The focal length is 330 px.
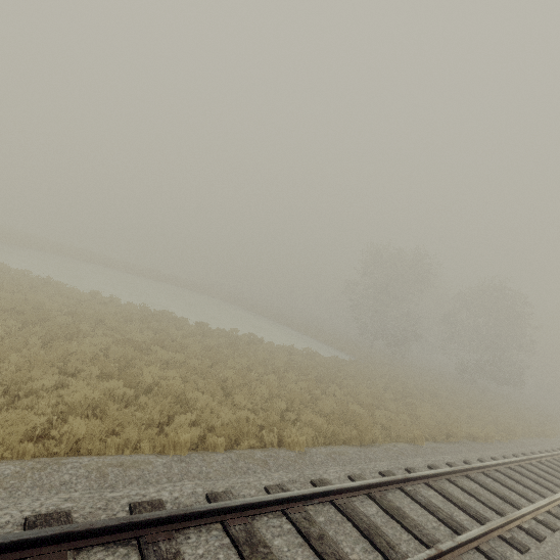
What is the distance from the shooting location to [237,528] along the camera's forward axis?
4.39m

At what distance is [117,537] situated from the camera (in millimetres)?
3702

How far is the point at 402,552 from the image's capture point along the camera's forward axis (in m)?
4.94

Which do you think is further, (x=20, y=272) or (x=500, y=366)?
(x=500, y=366)

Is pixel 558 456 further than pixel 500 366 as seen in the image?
No

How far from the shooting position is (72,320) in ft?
42.8

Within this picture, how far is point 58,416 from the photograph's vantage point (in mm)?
6968

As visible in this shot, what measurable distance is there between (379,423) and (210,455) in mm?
8215

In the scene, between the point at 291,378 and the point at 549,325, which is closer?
the point at 291,378

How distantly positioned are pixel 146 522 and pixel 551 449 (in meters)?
19.4

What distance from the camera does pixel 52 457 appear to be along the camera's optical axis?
5539mm

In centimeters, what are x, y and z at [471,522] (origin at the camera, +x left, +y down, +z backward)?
(-384, 487, -655)

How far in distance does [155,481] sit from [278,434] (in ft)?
14.2

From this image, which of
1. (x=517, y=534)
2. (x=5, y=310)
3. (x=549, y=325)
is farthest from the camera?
(x=549, y=325)

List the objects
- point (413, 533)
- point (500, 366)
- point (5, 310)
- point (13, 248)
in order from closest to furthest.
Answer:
1. point (413, 533)
2. point (5, 310)
3. point (13, 248)
4. point (500, 366)

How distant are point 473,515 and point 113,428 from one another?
24.6 ft

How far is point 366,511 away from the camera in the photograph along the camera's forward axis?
19.0ft

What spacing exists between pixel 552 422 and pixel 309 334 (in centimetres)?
2287

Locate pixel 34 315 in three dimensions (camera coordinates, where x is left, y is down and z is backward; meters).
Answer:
(8.30, 1.21, -11.28)

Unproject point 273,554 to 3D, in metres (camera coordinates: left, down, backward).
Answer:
(0.08, 3.45, -4.16)
